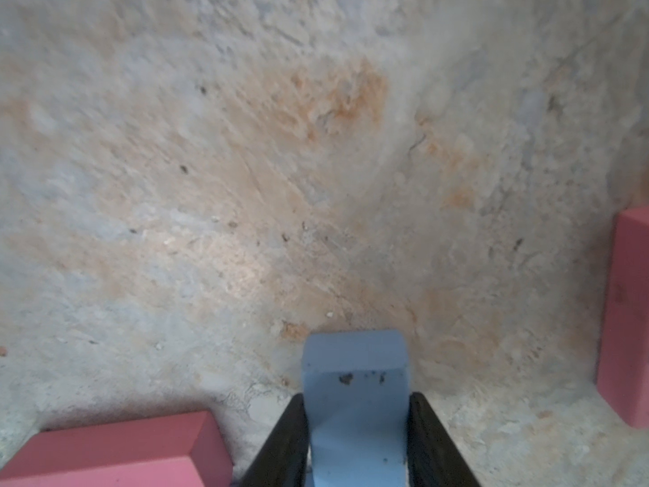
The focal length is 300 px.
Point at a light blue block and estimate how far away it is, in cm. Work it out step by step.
Pixel: (354, 365)
Edge pixels: (306, 411), (408, 408)
Size in pixels = √((408 − 306)² + (411 − 408)²) = 102 px
Real size ≈ 2.7 cm
Distance = focal length × real size ÷ size in pixels = 300 × 2.7 ÷ 102 = 7.9 cm
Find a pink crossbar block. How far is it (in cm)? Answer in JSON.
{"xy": [169, 450], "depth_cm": 9.1}
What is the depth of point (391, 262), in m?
0.085
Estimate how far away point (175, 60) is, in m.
0.065
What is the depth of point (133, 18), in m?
0.062
